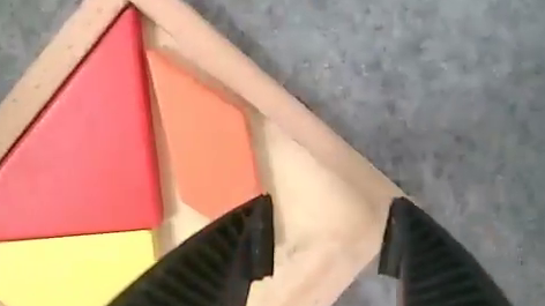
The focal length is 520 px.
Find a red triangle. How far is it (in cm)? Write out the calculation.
Position in the image: (79, 174)
Endpoints: (32, 123), (156, 224)
Apparent span = √((156 − 32)² + (224 − 123)²) = 160 px
Physical span ≈ 4.9 cm
Depth = focal length × physical span ÷ apparent span = 520 × 4.9 ÷ 160 = 15.9 cm
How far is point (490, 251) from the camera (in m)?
0.19
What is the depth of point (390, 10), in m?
0.17
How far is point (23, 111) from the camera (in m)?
0.16
